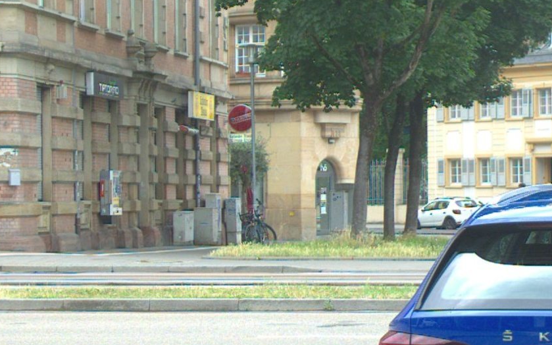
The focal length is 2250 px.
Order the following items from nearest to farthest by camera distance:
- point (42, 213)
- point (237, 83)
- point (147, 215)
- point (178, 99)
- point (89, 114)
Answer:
point (42, 213)
point (89, 114)
point (147, 215)
point (178, 99)
point (237, 83)

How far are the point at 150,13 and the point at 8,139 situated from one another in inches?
450

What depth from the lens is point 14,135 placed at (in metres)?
43.9

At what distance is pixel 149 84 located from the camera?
54.4 metres

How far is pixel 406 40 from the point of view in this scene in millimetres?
49670

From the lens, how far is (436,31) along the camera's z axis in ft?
153

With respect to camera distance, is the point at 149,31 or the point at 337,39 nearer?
the point at 337,39

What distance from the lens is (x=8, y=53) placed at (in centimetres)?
4383

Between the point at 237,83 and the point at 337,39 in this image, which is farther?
the point at 237,83

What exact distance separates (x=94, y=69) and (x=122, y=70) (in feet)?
9.01

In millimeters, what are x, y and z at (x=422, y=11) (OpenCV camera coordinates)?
(3106, -3400, 48143)

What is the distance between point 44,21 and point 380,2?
22.1ft

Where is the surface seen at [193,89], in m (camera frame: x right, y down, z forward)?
(-2.18, -2.18, 59.76)

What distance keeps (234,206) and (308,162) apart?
602 inches

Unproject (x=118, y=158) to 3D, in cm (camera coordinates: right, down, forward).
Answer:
(-360, -32, 5130)

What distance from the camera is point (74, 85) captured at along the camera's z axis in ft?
154

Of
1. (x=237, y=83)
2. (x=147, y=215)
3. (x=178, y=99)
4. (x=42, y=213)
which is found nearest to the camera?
(x=42, y=213)

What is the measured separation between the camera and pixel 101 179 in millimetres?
50673

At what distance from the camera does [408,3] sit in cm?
4508

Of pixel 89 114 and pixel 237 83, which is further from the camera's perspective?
pixel 237 83

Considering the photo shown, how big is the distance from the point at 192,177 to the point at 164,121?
3.28 meters

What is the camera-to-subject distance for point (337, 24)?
4411 centimetres

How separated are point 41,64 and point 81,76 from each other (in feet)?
9.56
